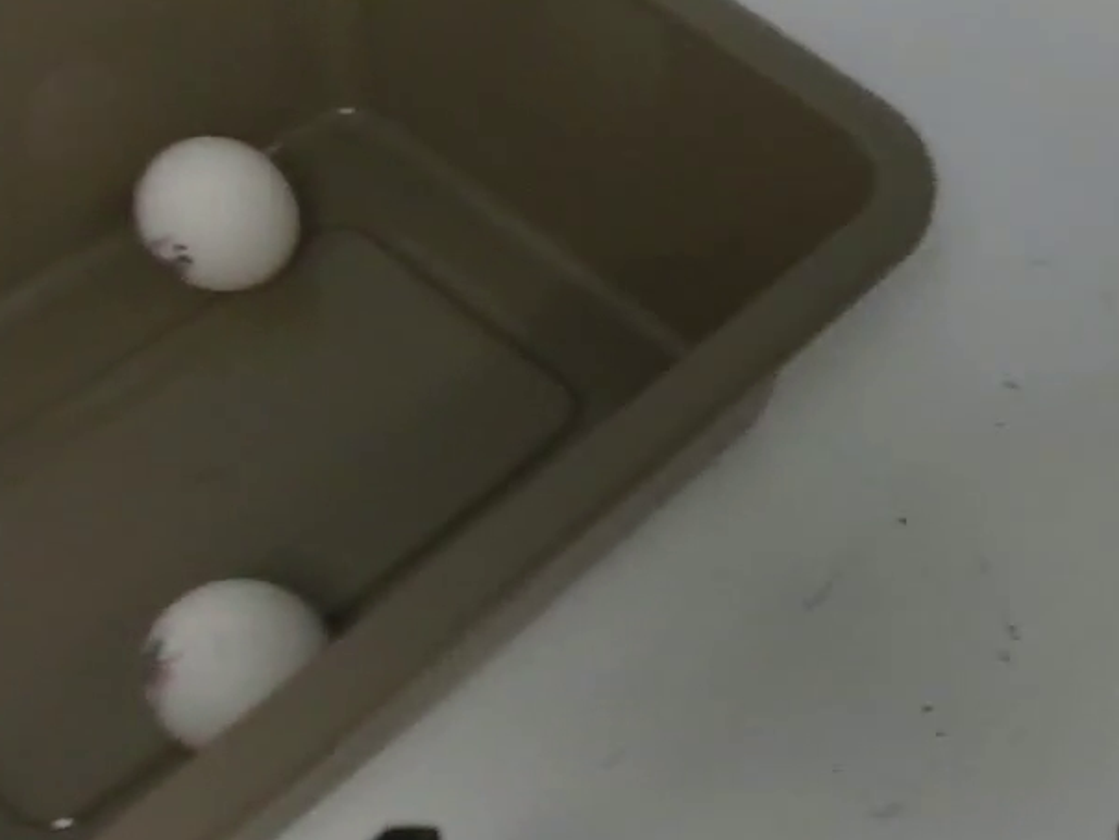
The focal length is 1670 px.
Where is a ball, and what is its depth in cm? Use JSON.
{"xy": [213, 195], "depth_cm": 42.6}
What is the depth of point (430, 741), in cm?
38.9
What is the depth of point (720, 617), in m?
0.416
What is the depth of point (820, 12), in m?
0.555
